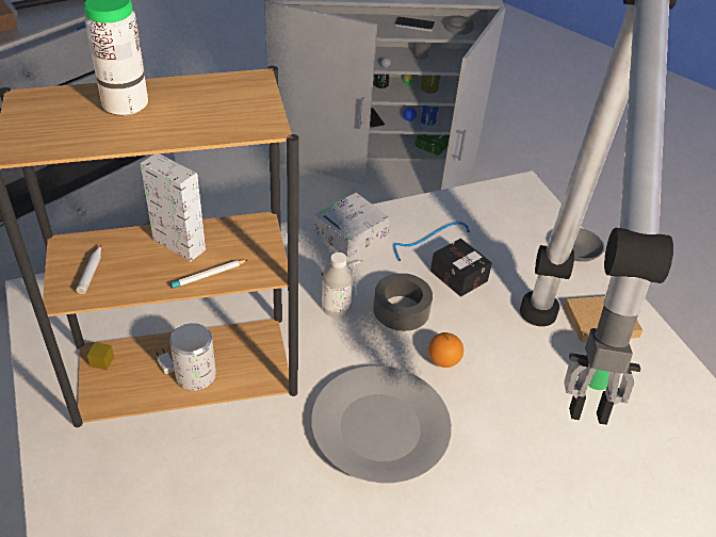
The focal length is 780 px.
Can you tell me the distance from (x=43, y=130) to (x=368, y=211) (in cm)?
83.9

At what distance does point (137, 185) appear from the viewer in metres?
2.85

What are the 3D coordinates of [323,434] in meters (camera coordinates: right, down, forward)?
(-0.060, 0.287, 1.352)

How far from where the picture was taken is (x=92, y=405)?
1.38 m

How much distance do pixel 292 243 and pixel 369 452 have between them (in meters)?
0.41

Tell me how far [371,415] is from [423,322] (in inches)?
9.76

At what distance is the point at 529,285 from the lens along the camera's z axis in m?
1.67

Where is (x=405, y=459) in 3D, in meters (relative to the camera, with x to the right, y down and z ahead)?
(0.080, 0.326, 1.337)

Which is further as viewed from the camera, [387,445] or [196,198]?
[387,445]

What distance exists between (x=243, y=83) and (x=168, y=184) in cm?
18.9

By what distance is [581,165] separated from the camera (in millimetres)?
1303

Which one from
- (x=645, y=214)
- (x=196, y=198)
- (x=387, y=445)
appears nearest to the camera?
(x=645, y=214)

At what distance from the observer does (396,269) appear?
168.1 centimetres

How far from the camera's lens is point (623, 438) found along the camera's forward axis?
140.5cm

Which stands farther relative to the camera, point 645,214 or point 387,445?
point 387,445

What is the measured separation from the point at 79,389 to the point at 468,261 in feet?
2.64

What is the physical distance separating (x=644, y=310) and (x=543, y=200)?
0.38m

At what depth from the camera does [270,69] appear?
3.812 feet

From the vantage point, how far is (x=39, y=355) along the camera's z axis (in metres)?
1.46

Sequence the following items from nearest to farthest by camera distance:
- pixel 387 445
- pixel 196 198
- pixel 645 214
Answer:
pixel 645 214 → pixel 196 198 → pixel 387 445

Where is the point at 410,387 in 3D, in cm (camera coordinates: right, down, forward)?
(9.6, 21.8, 143.9)

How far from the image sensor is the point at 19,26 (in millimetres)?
2468
